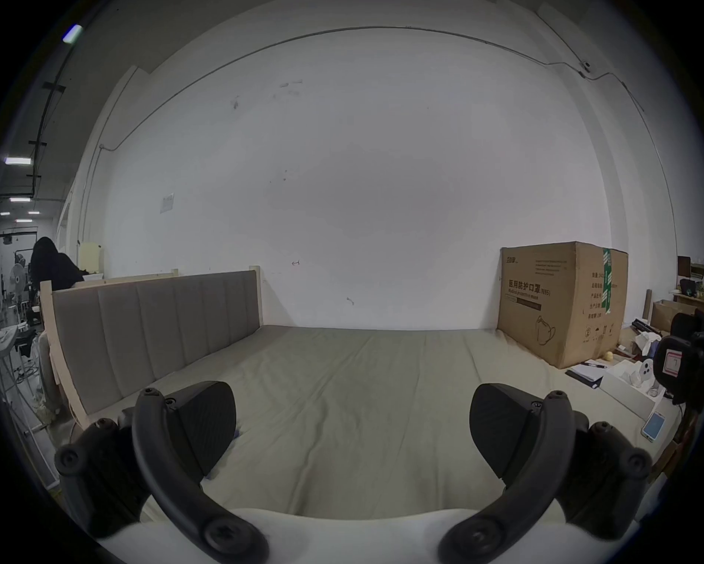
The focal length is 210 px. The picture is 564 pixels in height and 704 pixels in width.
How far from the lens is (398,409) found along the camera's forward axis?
482 mm

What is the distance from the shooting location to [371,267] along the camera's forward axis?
3.917ft

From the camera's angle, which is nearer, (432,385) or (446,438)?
(446,438)

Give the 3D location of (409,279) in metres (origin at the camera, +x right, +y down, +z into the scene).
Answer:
(0.326, -0.017, 1.170)

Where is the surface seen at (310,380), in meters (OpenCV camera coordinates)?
(-0.137, 0.327, 0.641)

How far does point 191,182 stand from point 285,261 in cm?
120.5

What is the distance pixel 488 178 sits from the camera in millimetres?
1037

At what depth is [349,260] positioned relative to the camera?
3.962ft

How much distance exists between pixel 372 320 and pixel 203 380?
3.033ft

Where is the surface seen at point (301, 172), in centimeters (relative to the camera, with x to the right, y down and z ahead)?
(-32.0, -69.3, 120.0)

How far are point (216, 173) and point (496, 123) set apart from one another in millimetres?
2119

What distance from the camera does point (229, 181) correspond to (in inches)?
50.10

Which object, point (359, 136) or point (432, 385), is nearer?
point (432, 385)

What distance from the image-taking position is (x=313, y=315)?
4.148ft

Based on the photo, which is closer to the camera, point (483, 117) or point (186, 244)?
point (483, 117)

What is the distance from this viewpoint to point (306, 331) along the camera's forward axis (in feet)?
3.83

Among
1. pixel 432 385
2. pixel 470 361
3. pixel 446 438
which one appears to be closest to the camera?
pixel 446 438

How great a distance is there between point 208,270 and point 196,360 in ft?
2.92

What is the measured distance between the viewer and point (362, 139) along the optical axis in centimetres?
112.8

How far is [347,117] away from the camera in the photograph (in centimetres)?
112.5

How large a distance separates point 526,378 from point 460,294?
2.223 ft

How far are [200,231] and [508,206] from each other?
7.165 feet

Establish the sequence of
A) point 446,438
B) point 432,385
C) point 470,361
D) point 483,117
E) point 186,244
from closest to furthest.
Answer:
point 446,438 < point 432,385 < point 470,361 < point 483,117 < point 186,244
